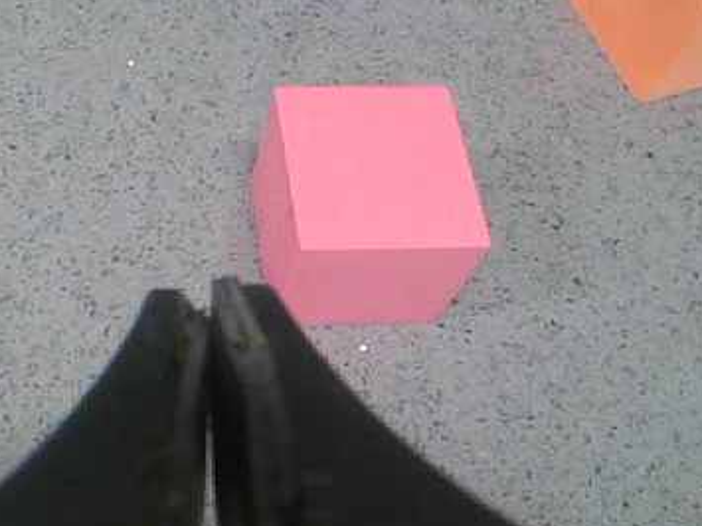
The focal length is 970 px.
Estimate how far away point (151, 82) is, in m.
0.391
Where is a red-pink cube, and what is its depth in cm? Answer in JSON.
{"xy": [370, 218], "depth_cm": 29.5}
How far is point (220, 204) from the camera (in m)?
0.362
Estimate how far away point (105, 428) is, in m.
0.081
